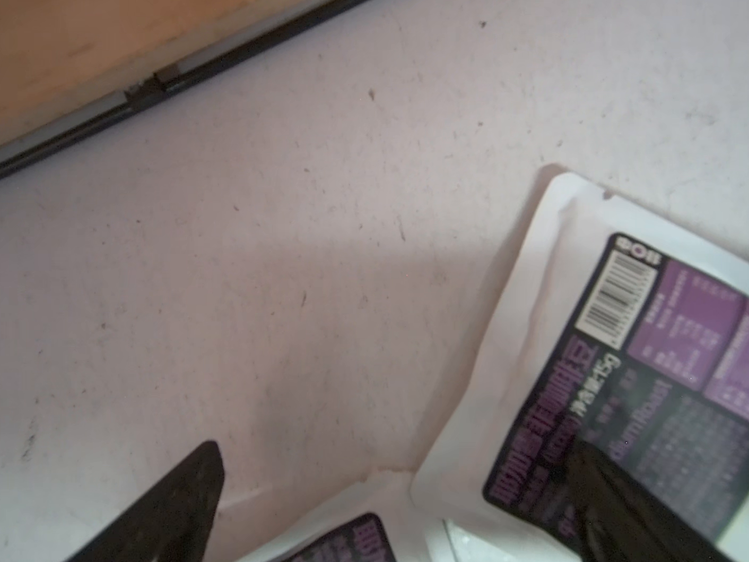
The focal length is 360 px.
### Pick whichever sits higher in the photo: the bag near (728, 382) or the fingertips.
the bag near (728, 382)

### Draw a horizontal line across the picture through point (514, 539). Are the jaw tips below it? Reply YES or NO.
NO

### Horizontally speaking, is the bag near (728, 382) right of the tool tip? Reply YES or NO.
YES

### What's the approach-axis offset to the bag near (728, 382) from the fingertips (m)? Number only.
0.006

